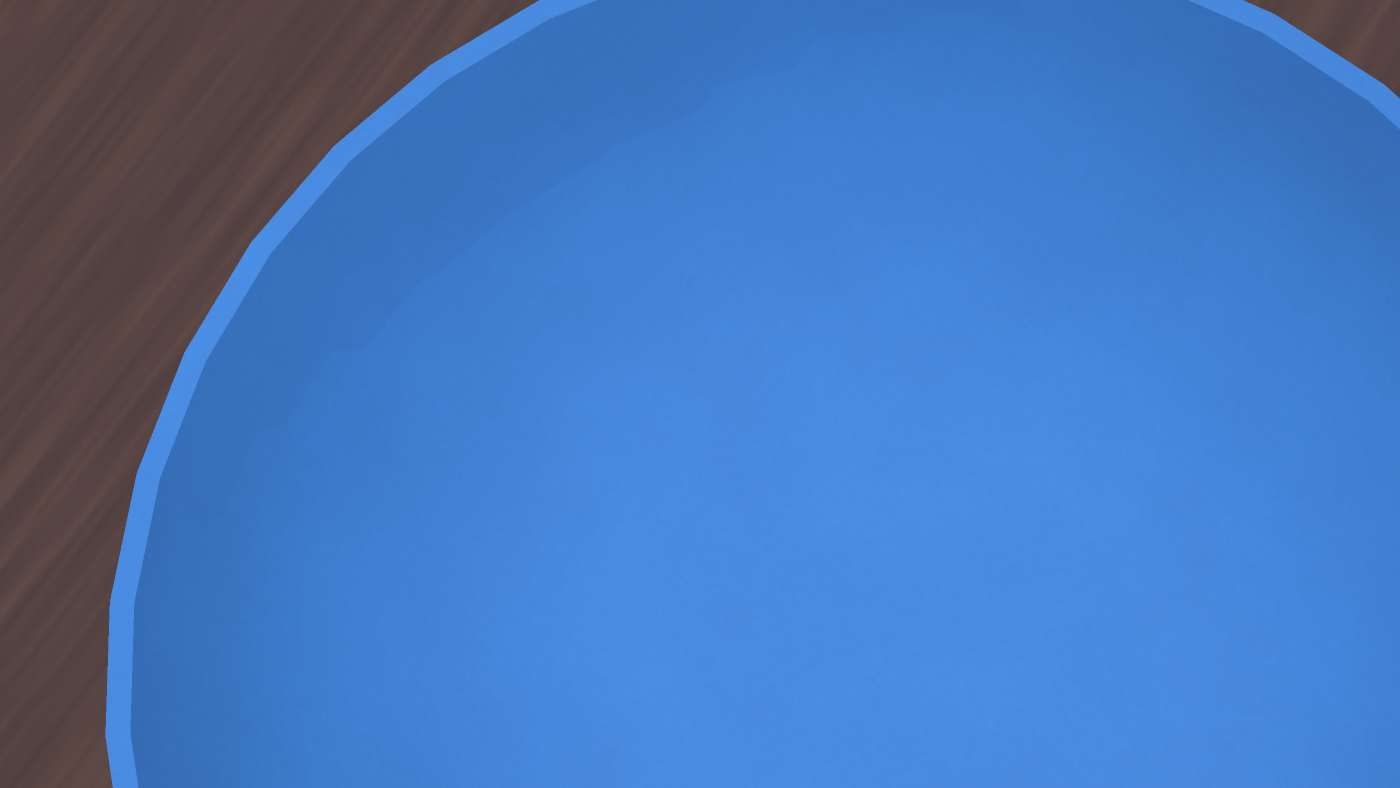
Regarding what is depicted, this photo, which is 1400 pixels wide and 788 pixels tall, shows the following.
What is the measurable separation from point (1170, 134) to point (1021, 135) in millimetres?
20

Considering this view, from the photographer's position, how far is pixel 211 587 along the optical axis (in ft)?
1.056

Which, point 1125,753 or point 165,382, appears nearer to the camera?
point 1125,753

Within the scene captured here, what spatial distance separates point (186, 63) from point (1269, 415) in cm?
17.0

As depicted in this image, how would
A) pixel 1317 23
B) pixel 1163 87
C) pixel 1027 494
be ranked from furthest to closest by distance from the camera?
pixel 1317 23 > pixel 1027 494 > pixel 1163 87

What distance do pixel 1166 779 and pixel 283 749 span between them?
0.118 m

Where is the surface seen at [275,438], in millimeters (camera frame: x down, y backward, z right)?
(6, -330, -55)

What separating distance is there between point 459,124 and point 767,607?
3.14 inches

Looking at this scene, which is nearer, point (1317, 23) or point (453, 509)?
point (453, 509)

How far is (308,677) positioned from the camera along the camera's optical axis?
33.4 centimetres

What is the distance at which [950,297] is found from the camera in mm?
359

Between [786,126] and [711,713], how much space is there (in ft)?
0.266

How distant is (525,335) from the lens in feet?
1.155

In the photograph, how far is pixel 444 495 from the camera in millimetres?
349

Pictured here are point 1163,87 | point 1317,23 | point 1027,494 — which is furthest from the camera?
point 1317,23

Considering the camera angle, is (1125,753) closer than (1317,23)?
Yes

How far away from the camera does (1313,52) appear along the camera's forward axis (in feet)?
1.044

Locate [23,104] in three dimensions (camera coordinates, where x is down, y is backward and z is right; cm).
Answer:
(-4.4, -38.9, -10.3)

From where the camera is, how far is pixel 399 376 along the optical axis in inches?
13.52

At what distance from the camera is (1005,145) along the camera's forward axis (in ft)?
1.143

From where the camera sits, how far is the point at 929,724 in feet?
1.142

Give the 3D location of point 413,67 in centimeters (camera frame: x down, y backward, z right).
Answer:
(-5.0, -38.7, -4.3)
